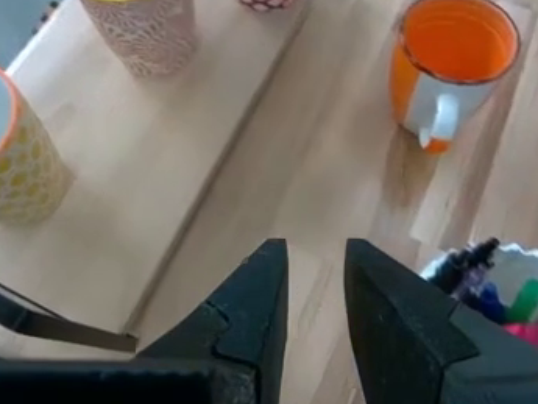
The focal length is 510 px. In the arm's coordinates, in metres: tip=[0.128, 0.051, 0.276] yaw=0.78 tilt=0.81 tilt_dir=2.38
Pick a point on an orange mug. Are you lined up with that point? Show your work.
Orange mug: pixel (457, 46)
Going straight down, the gripper lands at: (302, 376)
Error right in the picture ≈ 0.129 m
Error up in the picture ≈ 0.241 m
Picture right, in the arm's axes = (cos(yaw), sin(yaw)) = (cos(0.78), sin(0.78)) = (0.711, 0.703)
Picture up, in the arm's axes = (-sin(yaw), cos(yaw)) = (-0.703, 0.711)
Move = error right × picture right + error up × picture up = 0.129 × (0.711, 0.703) + 0.241 × (-0.703, 0.711) = (-0.078, 0.262) m
Target = tip + move = (0.128, 0.051) + (-0.078, 0.262) = (0.050, 0.313) m
Length of the move = √((-0.078)² + 0.262²) = 0.273 m
Lined up (within 0.02 m)? 0.273 ≥ 0.02, so no
